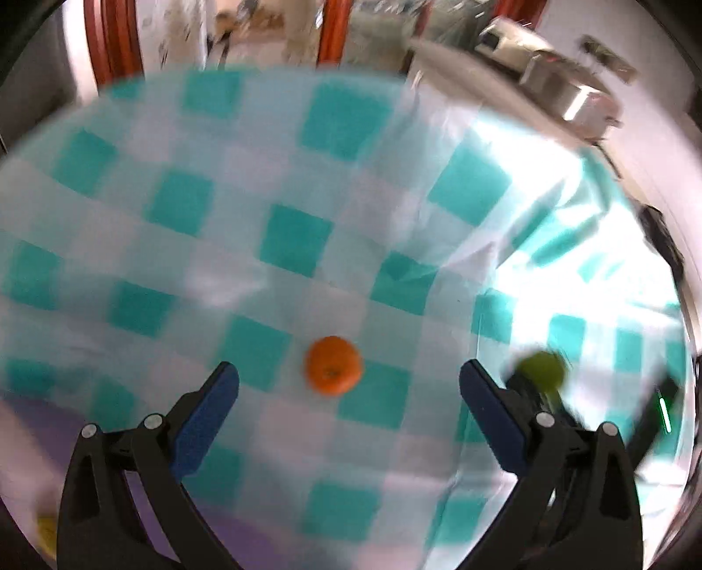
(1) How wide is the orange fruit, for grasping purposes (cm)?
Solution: 4.5 cm.
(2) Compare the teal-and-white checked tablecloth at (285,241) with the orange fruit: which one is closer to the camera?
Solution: The orange fruit.
